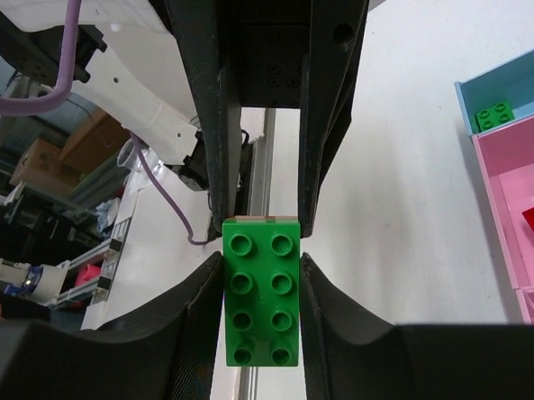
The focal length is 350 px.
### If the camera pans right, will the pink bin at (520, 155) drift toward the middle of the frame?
yes

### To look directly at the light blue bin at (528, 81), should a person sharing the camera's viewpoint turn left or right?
right

